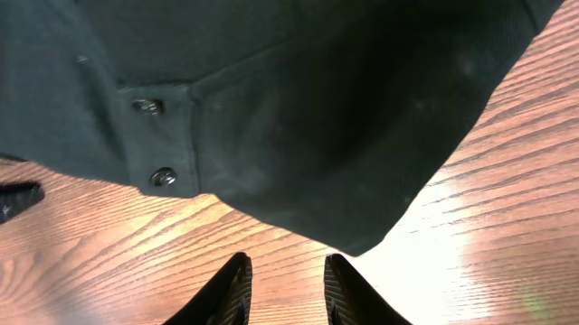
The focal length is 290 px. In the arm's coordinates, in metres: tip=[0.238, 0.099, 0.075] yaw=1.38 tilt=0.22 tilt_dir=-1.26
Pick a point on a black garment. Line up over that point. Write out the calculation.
Black garment: at (298, 103)
Going straight down, the gripper lands at: (309, 175)
Gap right in the image ≈ -0.007 m
Gap up in the image ≈ 0.032 m
Image right, in the arm's axes = (cos(yaw), sin(yaw)) = (cos(1.38), sin(1.38)) = (0.190, 0.982)
Image up, in the arm's axes = (-sin(yaw), cos(yaw)) = (-0.982, 0.190)
Move = gap right × image right + gap up × image up = -0.007 × (0.190, 0.982) + 0.032 × (-0.982, 0.190) = (-0.033, -0.001) m
Target = tip + move = (0.238, 0.099) + (-0.033, -0.001) = (0.205, 0.098) m
Distance to move = √((-0.033)² + (-0.001)²) = 0.033 m
Lined up already (within 0.02 m)? 0.033 ≥ 0.02, so no
